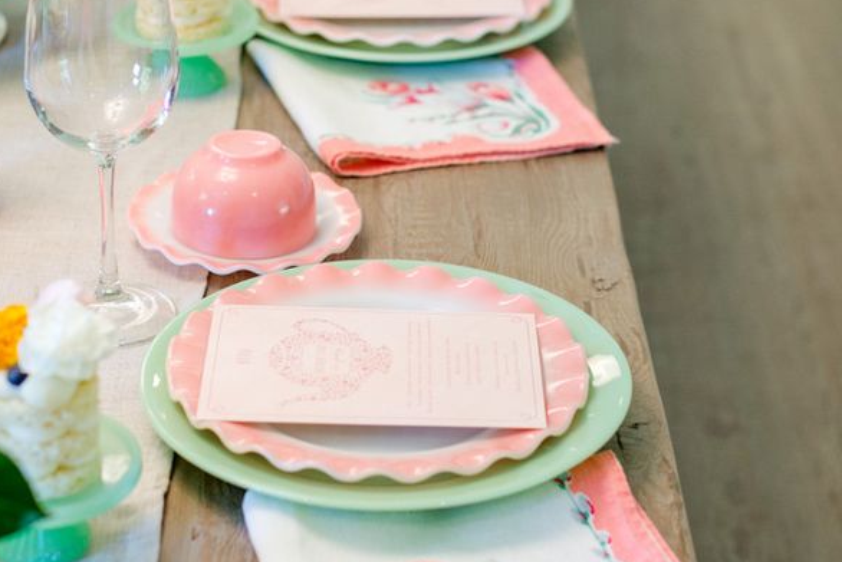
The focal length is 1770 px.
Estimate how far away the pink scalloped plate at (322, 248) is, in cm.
108.0
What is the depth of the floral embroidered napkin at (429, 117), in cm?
124.6
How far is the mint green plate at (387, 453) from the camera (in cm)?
84.8
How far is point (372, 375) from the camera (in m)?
0.907
